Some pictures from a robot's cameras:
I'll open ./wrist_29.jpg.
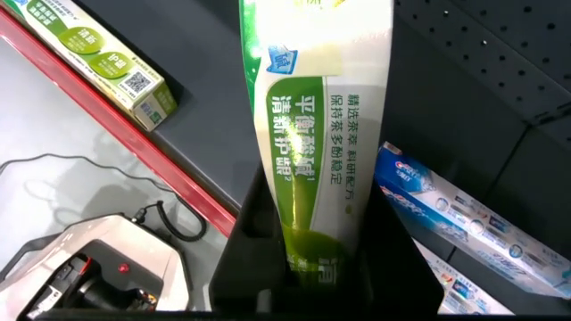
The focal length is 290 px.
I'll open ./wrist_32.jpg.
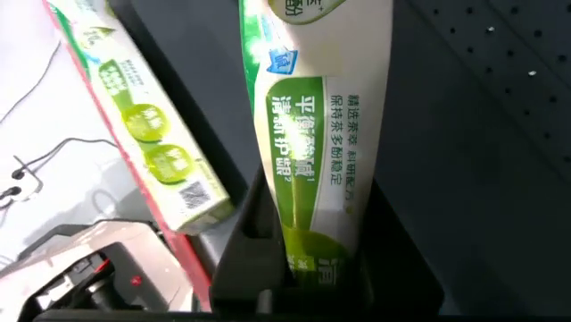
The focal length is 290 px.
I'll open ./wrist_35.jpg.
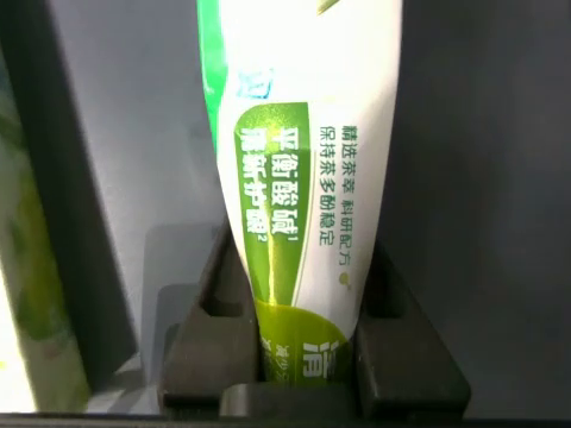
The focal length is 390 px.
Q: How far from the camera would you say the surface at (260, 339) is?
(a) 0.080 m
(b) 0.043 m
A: a
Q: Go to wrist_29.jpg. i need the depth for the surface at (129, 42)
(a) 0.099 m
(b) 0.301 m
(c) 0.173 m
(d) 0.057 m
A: b
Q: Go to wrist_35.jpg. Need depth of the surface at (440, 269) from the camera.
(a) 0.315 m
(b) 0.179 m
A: b
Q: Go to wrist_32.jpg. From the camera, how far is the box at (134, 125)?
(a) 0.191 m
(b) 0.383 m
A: a
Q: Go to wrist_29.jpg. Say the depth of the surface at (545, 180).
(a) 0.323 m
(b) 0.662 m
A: a
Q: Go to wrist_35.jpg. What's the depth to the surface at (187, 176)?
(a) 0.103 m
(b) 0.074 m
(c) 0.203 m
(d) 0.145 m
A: d
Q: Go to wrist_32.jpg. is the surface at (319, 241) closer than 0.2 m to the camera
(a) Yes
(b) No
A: a
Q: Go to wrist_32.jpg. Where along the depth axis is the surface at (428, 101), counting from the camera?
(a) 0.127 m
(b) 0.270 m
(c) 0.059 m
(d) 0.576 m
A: b
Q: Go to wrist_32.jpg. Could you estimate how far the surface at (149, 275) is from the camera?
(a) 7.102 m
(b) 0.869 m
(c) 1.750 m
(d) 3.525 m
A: b
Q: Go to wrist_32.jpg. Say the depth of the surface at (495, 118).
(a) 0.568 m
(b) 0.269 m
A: b
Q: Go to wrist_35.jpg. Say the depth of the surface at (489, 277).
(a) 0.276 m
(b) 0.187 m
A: b
